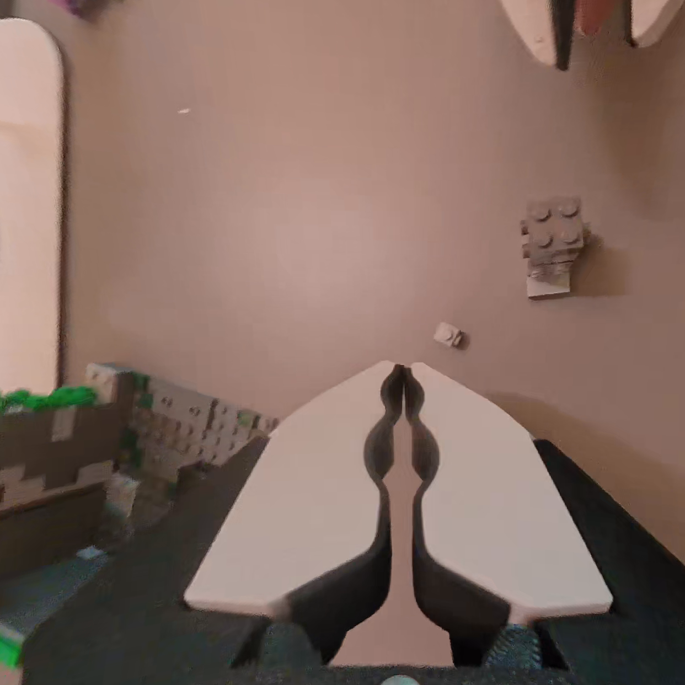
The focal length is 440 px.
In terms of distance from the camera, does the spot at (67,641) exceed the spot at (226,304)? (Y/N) N.
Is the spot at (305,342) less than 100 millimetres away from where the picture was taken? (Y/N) N.
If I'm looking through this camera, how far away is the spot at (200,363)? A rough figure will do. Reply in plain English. 237 millimetres from the camera.
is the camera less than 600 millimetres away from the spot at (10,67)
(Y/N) Y.
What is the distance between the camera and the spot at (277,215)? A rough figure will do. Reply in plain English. Approximately 224 millimetres.
